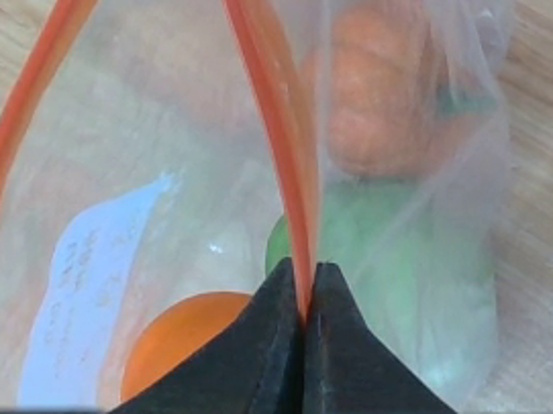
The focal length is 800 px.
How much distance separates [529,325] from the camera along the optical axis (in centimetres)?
36.0

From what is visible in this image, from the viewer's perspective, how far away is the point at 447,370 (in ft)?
1.190

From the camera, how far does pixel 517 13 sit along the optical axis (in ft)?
1.200

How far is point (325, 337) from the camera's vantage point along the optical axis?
0.103 metres

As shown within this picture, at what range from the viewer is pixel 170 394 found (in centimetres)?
8.6

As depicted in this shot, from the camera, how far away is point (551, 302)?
35.9cm

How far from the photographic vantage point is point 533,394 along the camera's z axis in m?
0.359

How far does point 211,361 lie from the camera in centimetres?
9.6

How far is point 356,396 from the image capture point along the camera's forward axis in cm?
8.4
